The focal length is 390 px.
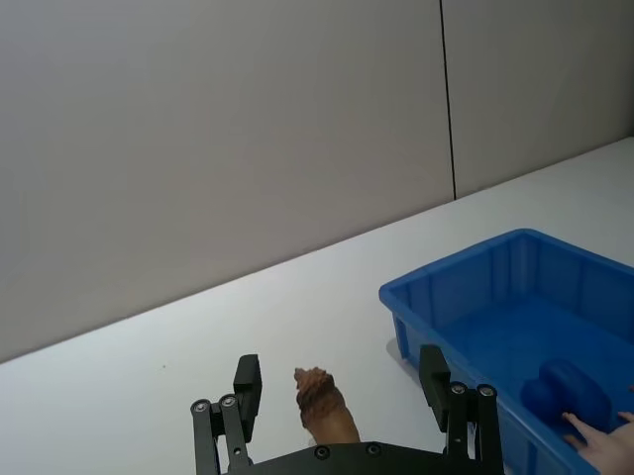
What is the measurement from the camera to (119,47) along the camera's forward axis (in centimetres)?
43.2

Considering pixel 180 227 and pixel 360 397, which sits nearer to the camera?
pixel 360 397

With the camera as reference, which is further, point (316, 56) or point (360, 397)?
point (316, 56)

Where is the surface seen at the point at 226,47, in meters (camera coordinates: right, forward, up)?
(-0.112, 0.471, 0.224)

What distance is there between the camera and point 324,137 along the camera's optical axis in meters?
0.551

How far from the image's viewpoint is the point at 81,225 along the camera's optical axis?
0.472 meters

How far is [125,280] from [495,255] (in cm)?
45.1

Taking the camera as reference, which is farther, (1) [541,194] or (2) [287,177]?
(1) [541,194]

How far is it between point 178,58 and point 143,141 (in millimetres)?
106

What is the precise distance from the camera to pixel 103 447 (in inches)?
13.19

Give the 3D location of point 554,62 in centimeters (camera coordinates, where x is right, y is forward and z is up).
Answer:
(39.4, 64.7, 28.3)

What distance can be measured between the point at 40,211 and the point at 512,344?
0.524m

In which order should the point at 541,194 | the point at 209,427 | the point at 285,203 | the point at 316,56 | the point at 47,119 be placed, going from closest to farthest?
1. the point at 209,427
2. the point at 47,119
3. the point at 316,56
4. the point at 285,203
5. the point at 541,194

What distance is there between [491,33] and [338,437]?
2.004 feet

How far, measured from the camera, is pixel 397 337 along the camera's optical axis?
1.176 feet

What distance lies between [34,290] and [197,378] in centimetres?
25.5

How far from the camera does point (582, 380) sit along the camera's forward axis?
25.4cm

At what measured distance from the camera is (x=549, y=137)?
69.6 centimetres

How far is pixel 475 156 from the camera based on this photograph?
25.93 inches

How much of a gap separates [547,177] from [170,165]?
61.1 centimetres

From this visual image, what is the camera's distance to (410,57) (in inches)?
22.08

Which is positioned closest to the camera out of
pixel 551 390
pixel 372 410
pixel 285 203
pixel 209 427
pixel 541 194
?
pixel 209 427

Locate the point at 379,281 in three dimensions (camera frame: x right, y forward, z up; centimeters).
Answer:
(7.6, 48.6, -6.2)
